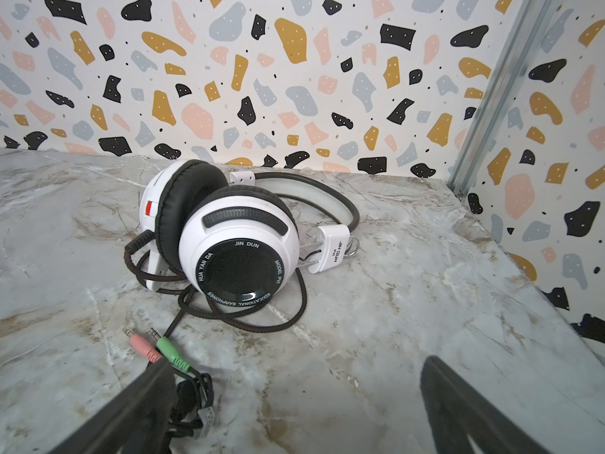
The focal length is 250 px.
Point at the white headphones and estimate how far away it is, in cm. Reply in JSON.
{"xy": [224, 232], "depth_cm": 17.9}
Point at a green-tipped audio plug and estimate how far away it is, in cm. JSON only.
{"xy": [164, 344], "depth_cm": 19.3}
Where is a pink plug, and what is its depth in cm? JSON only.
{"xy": [138, 342], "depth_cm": 19.4}
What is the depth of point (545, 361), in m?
0.21
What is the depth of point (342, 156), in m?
0.49
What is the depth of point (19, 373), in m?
0.18
